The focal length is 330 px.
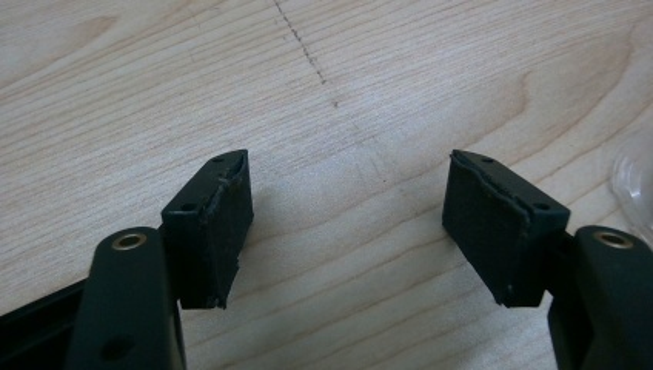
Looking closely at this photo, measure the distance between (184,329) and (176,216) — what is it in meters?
0.044

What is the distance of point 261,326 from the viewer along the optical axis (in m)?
0.094

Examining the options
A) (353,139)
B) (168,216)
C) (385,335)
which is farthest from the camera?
(353,139)

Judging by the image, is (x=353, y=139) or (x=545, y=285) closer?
(x=545, y=285)

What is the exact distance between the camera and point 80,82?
12.1cm

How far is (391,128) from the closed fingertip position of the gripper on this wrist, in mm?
29

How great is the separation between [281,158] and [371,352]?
2.56 inches

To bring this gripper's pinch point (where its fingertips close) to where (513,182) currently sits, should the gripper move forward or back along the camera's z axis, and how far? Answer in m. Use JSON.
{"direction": "back", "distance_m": 0.039}

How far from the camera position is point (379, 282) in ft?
0.323

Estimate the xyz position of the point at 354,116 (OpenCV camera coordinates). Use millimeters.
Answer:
(11, -24, 118)

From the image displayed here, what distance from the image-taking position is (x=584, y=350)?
0.059 m

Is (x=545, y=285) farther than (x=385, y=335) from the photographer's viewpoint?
No

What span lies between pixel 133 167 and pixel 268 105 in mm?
50

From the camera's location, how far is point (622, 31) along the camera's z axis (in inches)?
5.29

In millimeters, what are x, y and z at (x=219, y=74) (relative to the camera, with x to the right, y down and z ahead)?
(-39, -41, 123)

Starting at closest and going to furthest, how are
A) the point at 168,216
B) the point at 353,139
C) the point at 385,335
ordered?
the point at 168,216
the point at 385,335
the point at 353,139

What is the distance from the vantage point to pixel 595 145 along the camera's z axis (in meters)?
0.116

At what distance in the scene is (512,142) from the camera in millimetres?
115

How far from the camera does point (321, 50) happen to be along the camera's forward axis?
0.128 m

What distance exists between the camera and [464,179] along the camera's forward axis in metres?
0.085

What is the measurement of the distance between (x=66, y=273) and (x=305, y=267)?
71 millimetres

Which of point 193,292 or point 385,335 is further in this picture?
point 385,335

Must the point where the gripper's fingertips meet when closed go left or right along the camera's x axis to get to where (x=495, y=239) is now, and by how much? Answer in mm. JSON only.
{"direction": "right", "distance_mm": 27}

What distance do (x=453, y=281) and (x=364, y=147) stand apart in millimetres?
51

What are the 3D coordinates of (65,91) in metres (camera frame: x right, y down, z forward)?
(-0.094, -0.034, 0.120)

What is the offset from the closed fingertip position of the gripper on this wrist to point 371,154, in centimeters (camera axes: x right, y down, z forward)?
(0.5, -1.7, 0.0)

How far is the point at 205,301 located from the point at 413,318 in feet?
0.188
